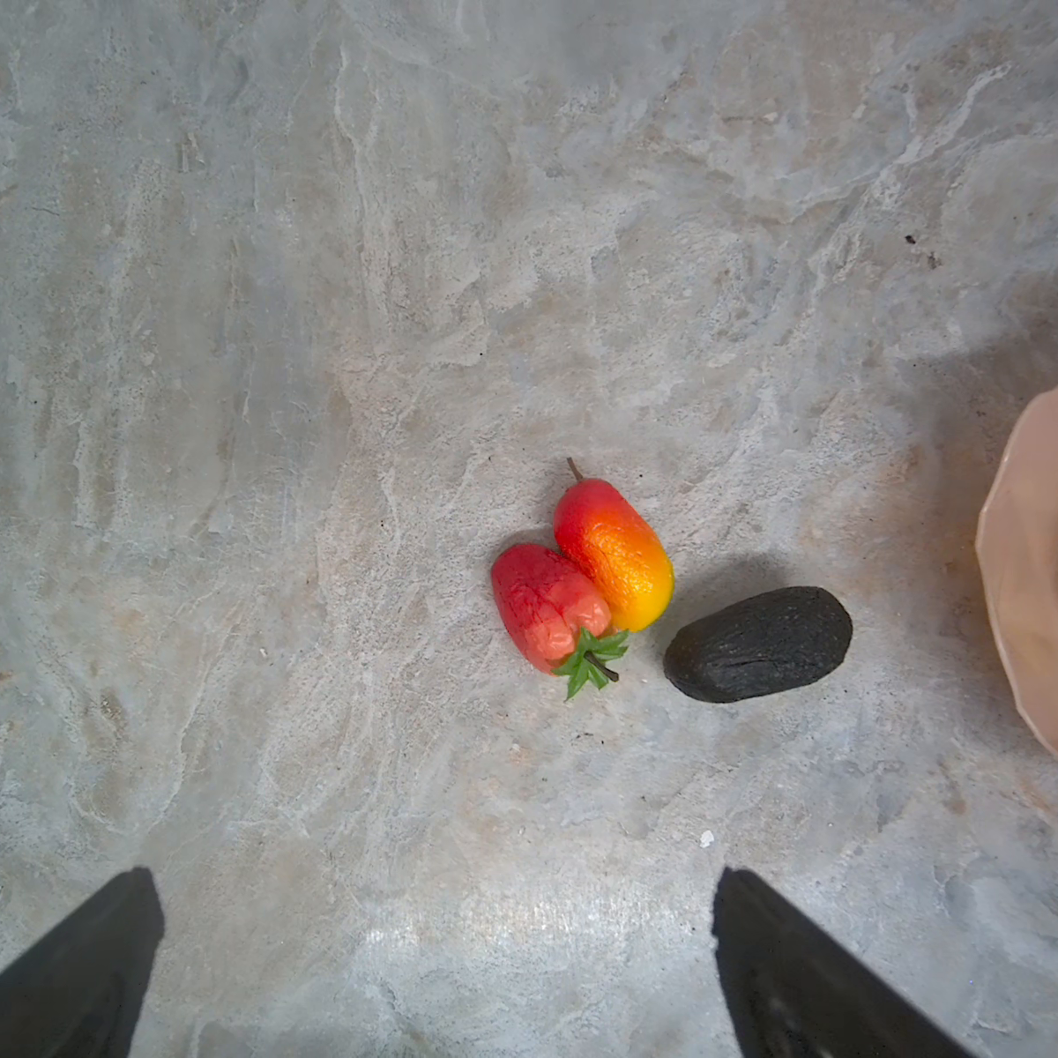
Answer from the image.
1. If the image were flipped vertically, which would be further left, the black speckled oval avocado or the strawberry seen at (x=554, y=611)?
the strawberry
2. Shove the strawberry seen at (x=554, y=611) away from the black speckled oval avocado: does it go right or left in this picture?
left
